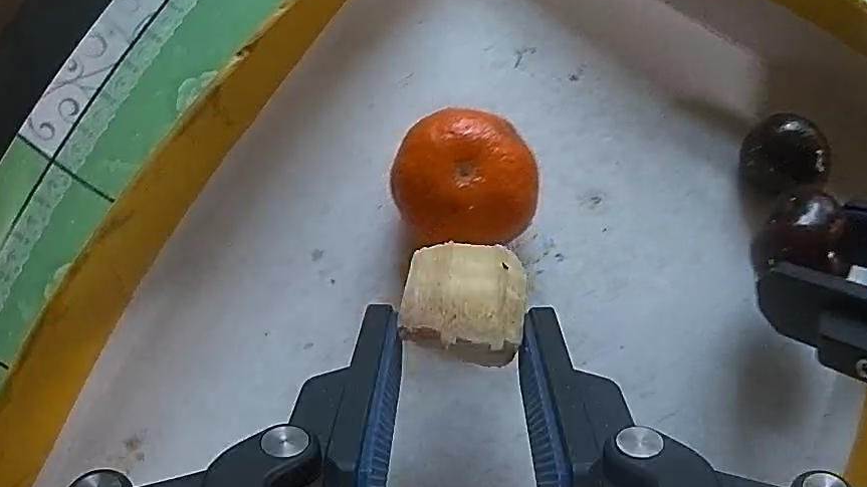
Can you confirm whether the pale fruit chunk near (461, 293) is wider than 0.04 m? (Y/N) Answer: N
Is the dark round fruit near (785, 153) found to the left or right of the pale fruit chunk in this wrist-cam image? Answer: right
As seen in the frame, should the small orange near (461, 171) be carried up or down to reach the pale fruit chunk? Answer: down
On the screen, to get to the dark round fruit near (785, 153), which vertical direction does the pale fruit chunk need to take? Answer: up
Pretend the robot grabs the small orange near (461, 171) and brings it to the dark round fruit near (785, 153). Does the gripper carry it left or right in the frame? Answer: right
